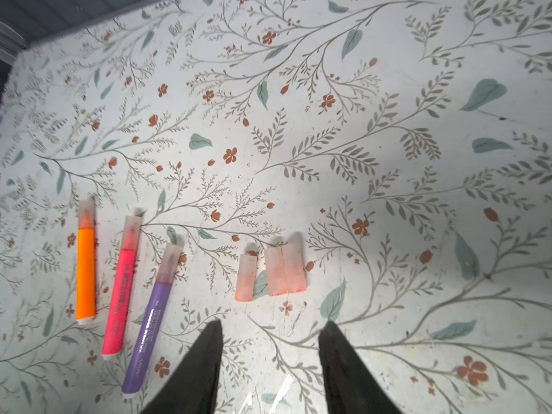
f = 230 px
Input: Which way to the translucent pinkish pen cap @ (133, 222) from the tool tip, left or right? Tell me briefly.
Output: Going by the photo, left.
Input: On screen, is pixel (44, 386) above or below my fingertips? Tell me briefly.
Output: In the image, pixel (44, 386) is below the fingertips.
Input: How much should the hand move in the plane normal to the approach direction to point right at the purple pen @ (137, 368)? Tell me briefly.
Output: You'd move 12.0 cm to the left and 13.5 cm down.
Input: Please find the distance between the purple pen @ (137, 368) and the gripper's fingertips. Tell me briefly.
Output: It's 19.2 cm.
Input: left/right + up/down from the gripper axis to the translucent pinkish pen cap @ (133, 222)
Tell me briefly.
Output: Go 14.9 cm to the left and 4.5 cm down.
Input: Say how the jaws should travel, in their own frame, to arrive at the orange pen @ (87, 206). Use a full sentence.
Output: You'd move 22.4 cm to the left, 4.5 cm down and 19.4 cm forward.
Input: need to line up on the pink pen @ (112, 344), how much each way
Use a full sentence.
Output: Move the gripper 15.3 cm to the left and 13.0 cm down.
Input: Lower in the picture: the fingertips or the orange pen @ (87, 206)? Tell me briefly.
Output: The fingertips are lower in the picture.
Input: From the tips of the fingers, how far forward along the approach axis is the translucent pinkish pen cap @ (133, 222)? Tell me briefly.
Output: 15.8 cm or so.
